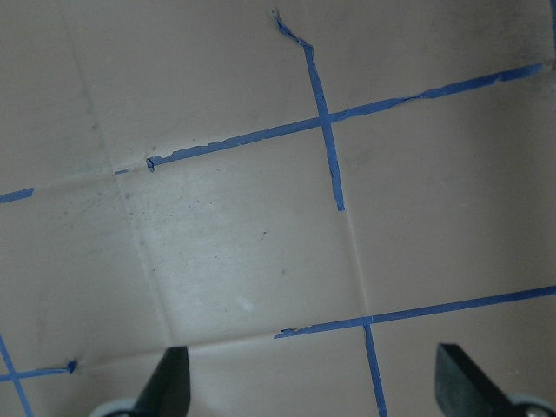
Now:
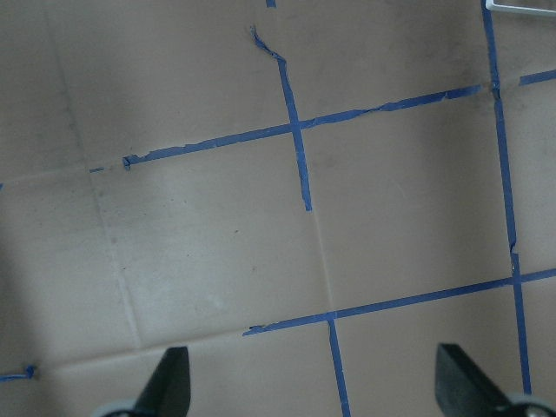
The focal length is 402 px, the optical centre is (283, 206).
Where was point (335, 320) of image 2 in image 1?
[371, 325]
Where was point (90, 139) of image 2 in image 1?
[113, 140]
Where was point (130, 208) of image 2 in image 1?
[156, 210]
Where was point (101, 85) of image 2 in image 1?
[120, 84]
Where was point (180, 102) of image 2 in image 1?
[201, 99]
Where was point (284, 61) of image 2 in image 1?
[311, 47]
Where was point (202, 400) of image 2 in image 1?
[236, 399]
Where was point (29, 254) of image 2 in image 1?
[63, 256]
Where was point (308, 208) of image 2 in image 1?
[340, 208]
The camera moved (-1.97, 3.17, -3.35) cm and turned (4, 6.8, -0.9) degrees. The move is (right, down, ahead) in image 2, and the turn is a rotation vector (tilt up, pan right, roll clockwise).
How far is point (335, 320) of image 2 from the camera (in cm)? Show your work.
Match in image 1: (371, 325)
Lens distortion: small
Corrected for the turn = (371, 325) rotated by (-4, -6.8, 0.9) degrees = (321, 355)
Shift in y = 355 - 320 = 35 px
Pixels from centre = 355 - 206 = 149 px
Depth = (focal length * move down - pixels from centre * move ahead) / shift = (402 * 3.17 - 149 * (-3.35)) / 35 = (1274.34 - (-499.15)) / 35 = 1773.49 / 35 = 50.7 cm
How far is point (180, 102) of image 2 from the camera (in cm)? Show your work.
Match in image 1: (201, 99)
Lens distortion: small
Corrected for the turn = (201, 99) rotated by (-4, -6.8, 0.9) degrees = (153, 124)
Shift in x = 153 - 180 = -27 px
Pixels from centre = 153 - 283 = -130 px
Depth = (focal length * move right - pixels from centre * move ahead) / shift = (402 * (-1.97) - (-130) * (-3.35)) / (-27) = (-791.94 - 435.5) / (-27) = -1227.44 / (-27) = 45.5 cm
